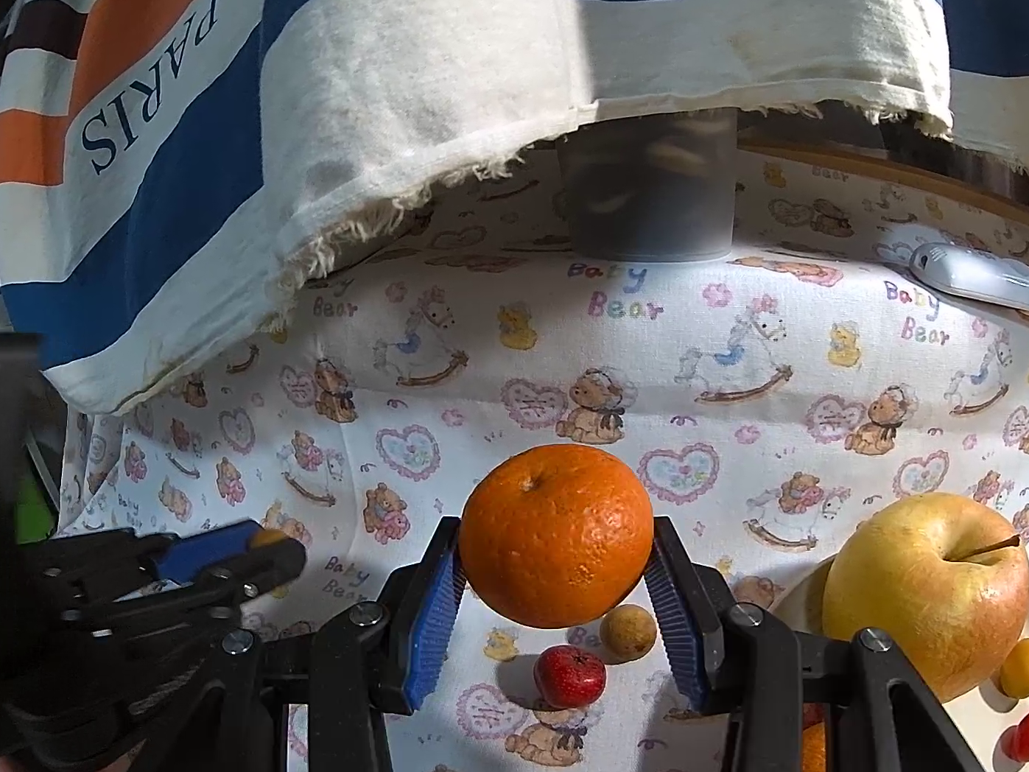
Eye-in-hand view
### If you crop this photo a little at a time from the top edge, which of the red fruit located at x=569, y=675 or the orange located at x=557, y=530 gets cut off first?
The orange.

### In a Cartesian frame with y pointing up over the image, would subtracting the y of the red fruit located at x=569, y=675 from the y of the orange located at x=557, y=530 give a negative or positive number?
Positive.

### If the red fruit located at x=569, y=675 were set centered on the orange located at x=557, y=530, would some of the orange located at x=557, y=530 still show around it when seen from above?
Yes.

